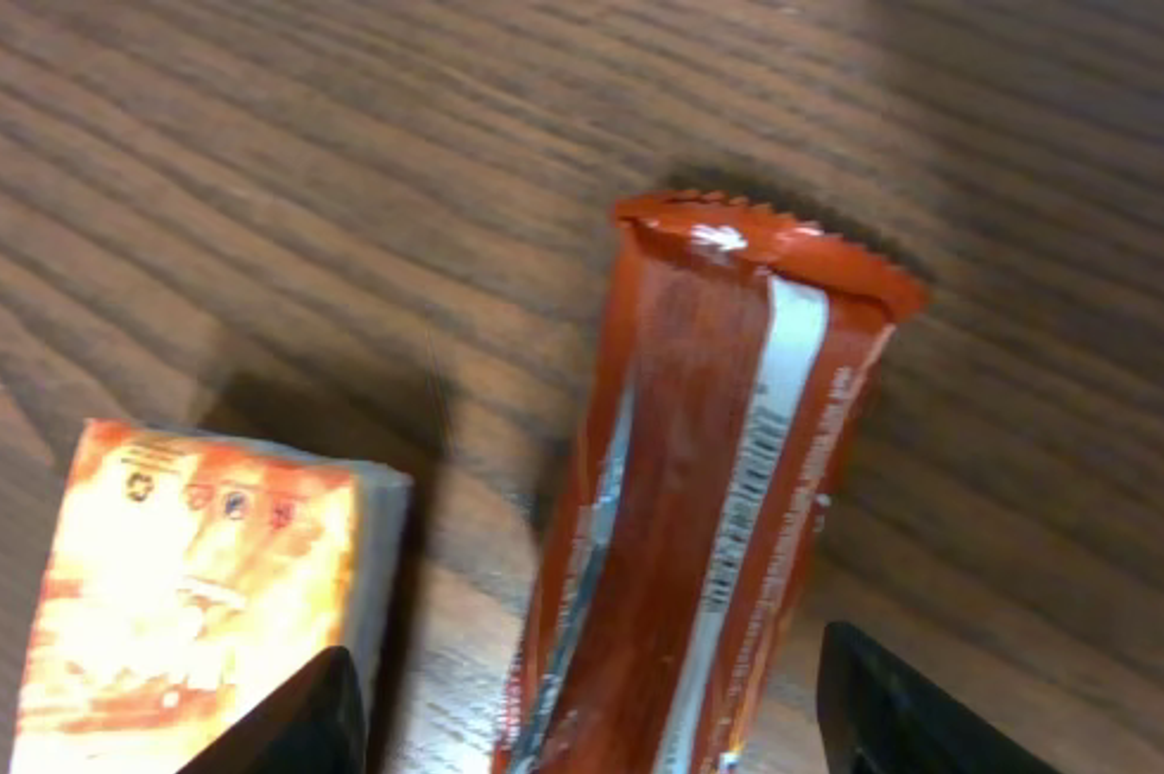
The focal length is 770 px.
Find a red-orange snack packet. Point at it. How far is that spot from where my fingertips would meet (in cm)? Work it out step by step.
Where the fingertips would meet: pixel (568, 707), depth ≈ 9.5 cm
Red-orange snack packet: pixel (754, 312), depth ≈ 11.6 cm
Ahead = object depth - fingertip depth = 11.6 - 9.5 = 2.1 cm
Right of the fingertips ≈ 2.8 cm
Down from the fingertips ≈ -5.2 cm
Distance = √(ahead² + right² + down²) = √(2.1² + 2.8² + (-5.2)²) = 6.3 cm
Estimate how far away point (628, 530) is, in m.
0.108
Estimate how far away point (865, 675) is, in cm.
8.3
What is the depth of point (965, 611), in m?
0.127
